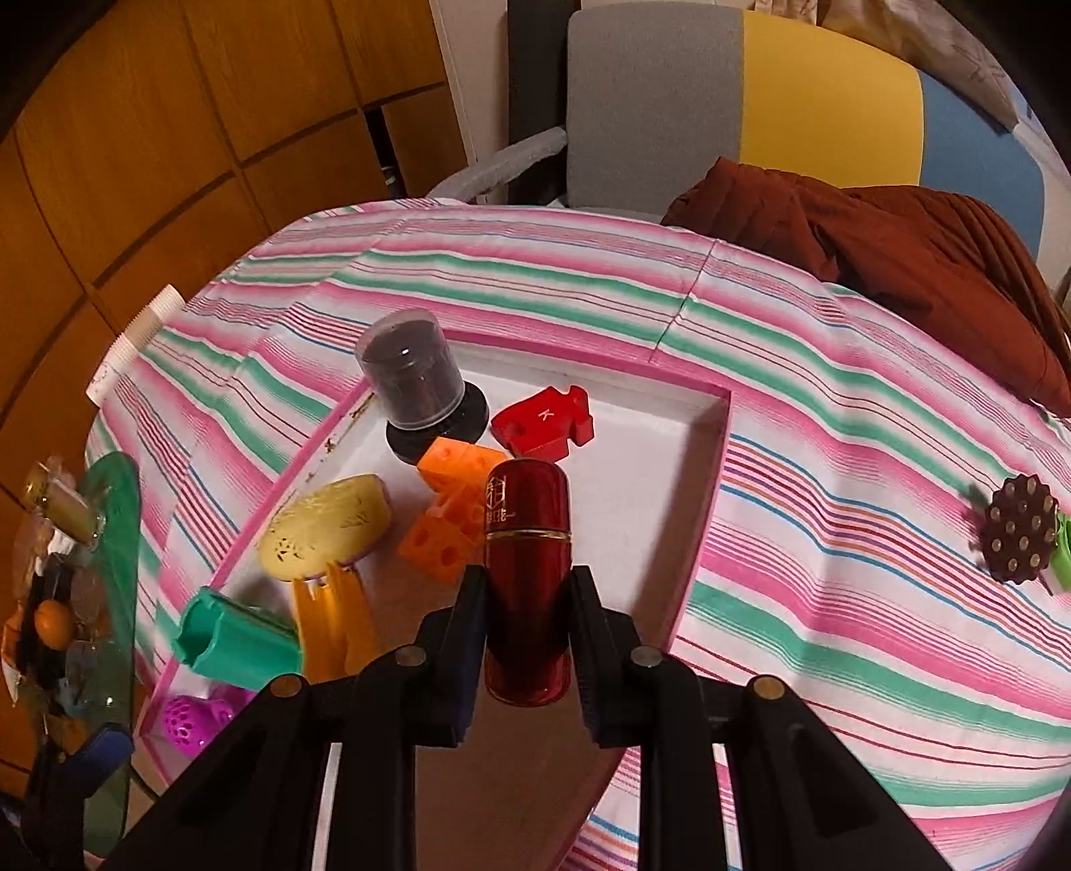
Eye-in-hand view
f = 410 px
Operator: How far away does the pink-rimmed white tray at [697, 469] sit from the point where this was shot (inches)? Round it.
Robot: Close to 7 in.
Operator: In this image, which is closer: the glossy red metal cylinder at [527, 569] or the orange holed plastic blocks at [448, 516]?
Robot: It looks like the glossy red metal cylinder is nearer.
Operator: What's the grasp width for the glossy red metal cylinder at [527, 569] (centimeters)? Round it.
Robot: Roughly 2 cm.
